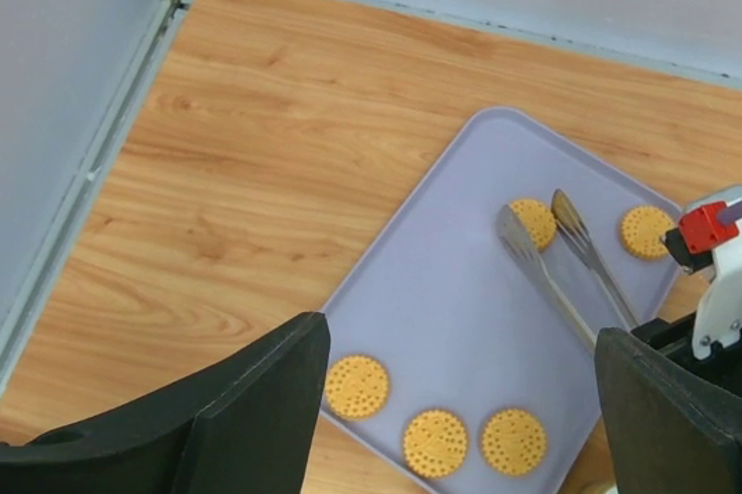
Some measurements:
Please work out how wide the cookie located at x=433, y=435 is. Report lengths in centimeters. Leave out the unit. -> 4.6
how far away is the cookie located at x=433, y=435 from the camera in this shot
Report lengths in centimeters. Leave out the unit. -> 44.0
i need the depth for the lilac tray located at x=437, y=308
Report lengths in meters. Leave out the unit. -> 0.482
